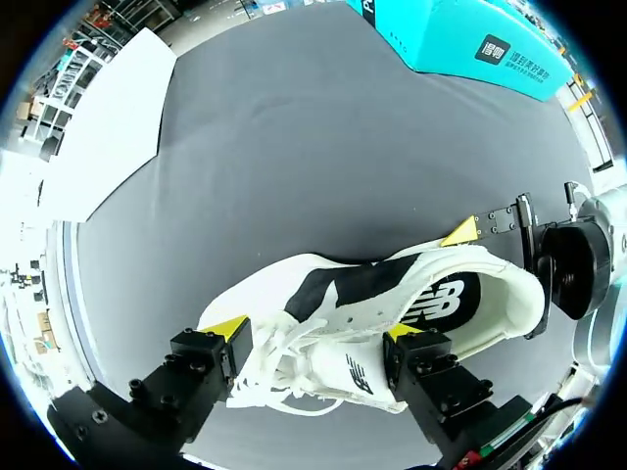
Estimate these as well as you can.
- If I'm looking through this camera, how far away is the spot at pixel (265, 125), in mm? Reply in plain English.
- The range from the camera to the spot at pixel (265, 125) is 210 mm.
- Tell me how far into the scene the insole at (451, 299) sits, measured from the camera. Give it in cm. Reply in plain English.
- Along the camera's viewing axis, the insole at (451, 299) is 14.0 cm out.
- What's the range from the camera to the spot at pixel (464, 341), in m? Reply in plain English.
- The camera is separated from the spot at pixel (464, 341) by 0.115 m.
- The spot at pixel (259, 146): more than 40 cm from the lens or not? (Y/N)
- N
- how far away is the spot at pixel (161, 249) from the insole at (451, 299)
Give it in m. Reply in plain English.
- The distance of the insole at (451, 299) from the spot at pixel (161, 249) is about 0.337 m.
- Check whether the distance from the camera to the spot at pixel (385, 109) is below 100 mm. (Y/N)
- N
